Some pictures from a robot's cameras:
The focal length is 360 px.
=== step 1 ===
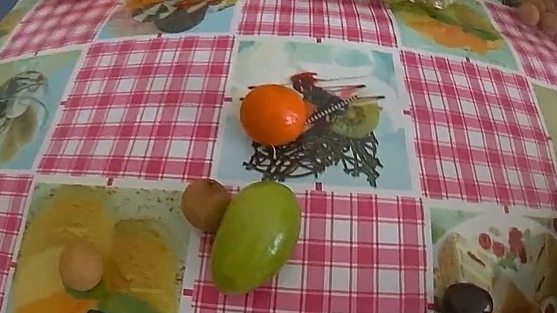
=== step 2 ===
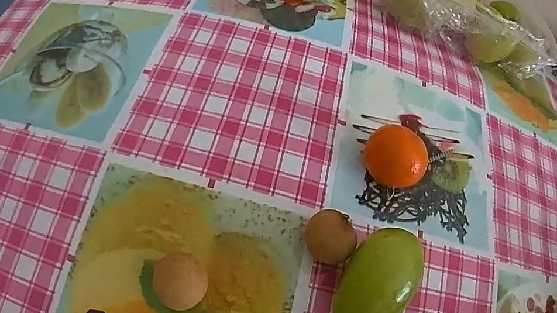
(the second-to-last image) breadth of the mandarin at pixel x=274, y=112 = 36 millimeters
